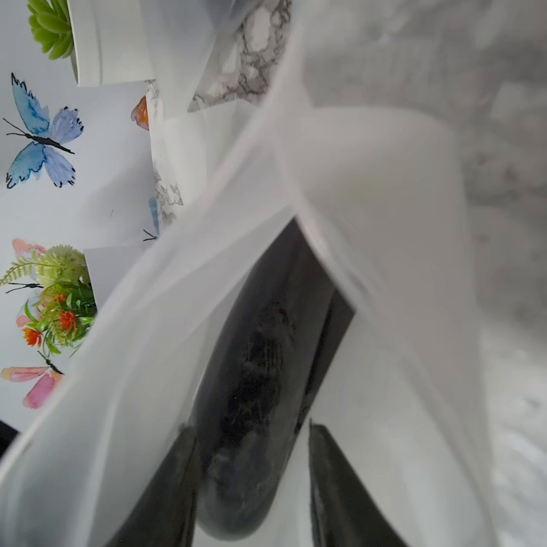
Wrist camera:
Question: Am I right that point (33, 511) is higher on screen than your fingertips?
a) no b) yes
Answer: a

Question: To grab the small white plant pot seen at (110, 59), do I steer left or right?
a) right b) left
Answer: b

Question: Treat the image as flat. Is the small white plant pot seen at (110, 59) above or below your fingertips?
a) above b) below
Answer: a

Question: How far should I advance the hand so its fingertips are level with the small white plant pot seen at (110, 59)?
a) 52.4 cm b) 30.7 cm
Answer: b

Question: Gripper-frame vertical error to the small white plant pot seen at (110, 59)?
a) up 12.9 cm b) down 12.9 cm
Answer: a

